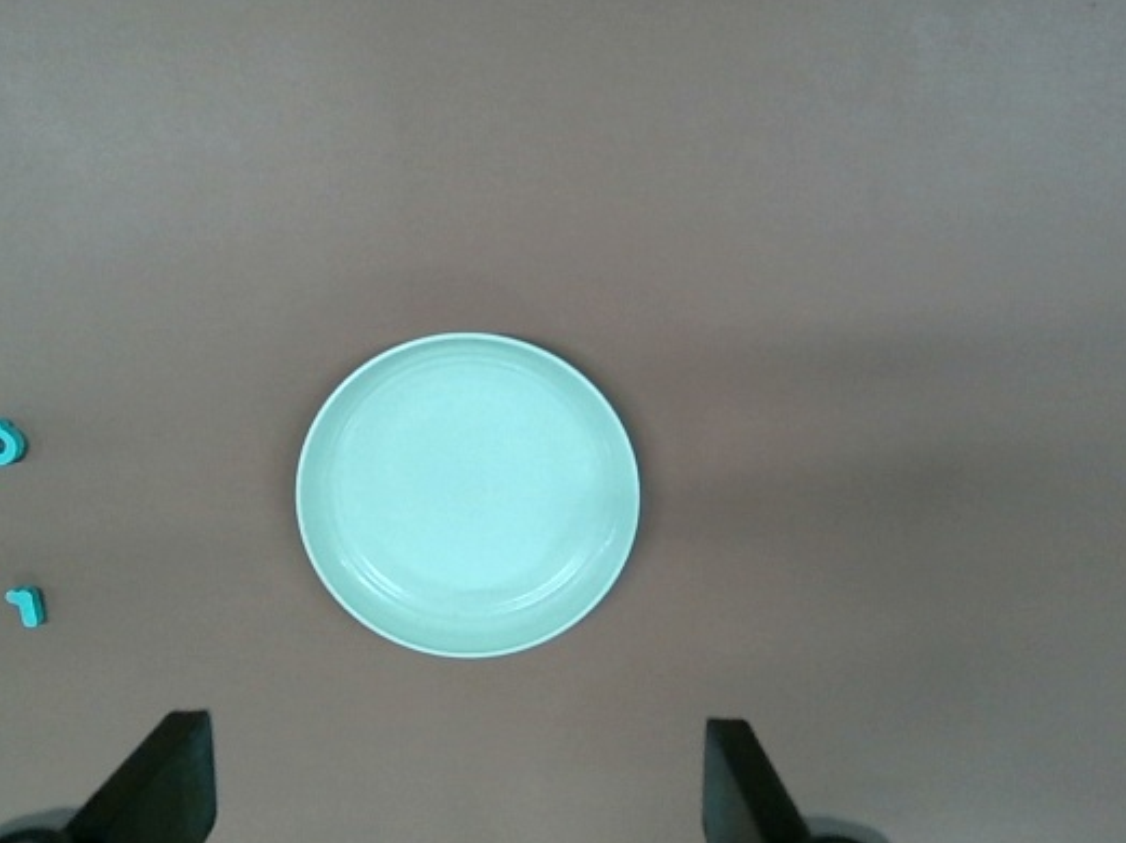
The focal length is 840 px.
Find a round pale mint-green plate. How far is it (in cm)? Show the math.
Position in the image: (470, 493)
Edge pixels: (297, 494), (638, 494)
Span in pixels = 638 − 297 = 341 px
True span ≈ 19.8 cm
Depth = focal length × true span ÷ span in pixels = 840 × 19.8 ÷ 341 = 48.8 cm
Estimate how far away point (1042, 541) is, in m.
0.516
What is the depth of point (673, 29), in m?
0.441
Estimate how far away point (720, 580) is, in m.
0.522
